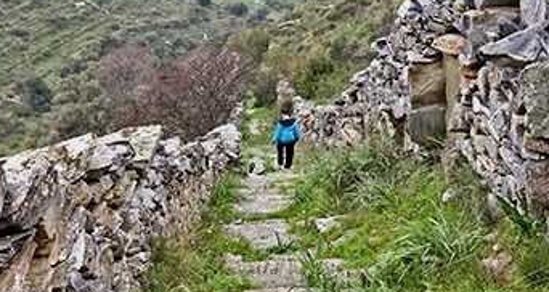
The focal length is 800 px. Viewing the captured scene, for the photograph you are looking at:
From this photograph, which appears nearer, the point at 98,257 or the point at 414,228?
the point at 98,257

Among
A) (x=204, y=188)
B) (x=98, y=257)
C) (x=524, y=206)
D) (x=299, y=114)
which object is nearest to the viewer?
(x=98, y=257)

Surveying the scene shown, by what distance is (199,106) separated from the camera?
20633 mm

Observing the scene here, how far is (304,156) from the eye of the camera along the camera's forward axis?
54.5ft

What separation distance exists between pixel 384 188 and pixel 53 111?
81.1ft

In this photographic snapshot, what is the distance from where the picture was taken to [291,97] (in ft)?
77.2

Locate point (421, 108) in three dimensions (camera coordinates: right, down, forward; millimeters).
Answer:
(1710, -440, 9240)

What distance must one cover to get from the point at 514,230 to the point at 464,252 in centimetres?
41

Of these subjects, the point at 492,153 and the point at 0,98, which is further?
the point at 0,98

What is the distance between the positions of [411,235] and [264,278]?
1445 mm

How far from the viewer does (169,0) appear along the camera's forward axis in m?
60.1

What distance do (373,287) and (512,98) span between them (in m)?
1.89

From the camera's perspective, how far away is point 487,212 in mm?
6634

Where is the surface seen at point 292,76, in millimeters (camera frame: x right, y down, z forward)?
(598, -2218, 25553)

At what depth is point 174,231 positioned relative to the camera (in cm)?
737

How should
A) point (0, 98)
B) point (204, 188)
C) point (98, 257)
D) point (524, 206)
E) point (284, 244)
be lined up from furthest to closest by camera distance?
point (0, 98)
point (204, 188)
point (284, 244)
point (524, 206)
point (98, 257)

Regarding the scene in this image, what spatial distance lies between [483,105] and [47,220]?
466 centimetres

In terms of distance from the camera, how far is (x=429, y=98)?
923cm

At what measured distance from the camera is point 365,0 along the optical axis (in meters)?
34.3

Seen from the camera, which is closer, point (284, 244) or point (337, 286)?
point (337, 286)

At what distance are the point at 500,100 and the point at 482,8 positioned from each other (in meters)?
1.15

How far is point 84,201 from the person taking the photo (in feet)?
15.9

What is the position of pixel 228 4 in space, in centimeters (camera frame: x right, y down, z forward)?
(-368, -1159, 6611)
